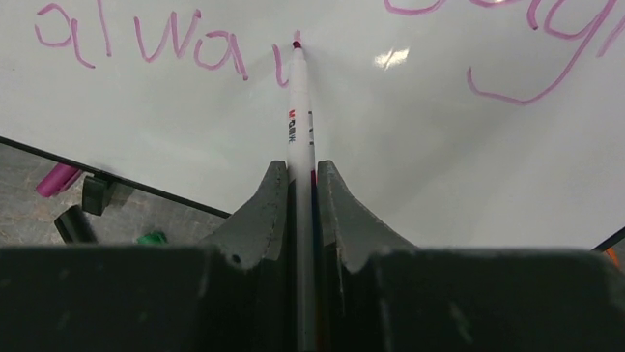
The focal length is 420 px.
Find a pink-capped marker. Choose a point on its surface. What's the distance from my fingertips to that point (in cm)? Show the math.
Where the fingertips would meet: pixel (306, 169), depth ≈ 14.9 cm
Pink-capped marker: pixel (66, 173), depth ≈ 27.8 cm
Forward = object depth − fingertip depth = 27.8 − 14.9 = 12.9 cm
Right of the fingertips ≈ -16.2 cm
Down from the fingertips ≈ 1.8 cm
Distance = √(forward² + right² + down²) = √(12.9² + (-16.2)² + 1.8²) = 20.8 cm
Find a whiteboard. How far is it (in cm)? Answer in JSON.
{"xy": [509, 133], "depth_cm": 19.9}
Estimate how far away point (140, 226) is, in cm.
29.0
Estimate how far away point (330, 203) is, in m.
0.101
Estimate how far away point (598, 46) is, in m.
0.167
